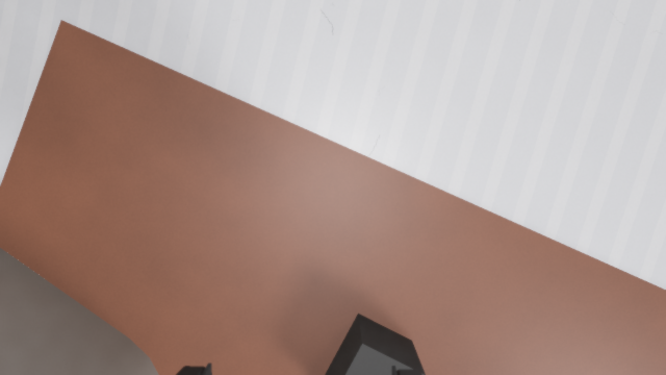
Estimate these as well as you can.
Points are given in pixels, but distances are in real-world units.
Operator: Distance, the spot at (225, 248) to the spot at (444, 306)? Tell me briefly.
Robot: About 96 mm, straight-line.
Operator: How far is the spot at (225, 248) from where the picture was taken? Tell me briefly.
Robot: It's roughly 183 mm from the lens.
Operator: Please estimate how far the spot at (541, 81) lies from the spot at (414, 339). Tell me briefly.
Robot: I'd say 118 mm.
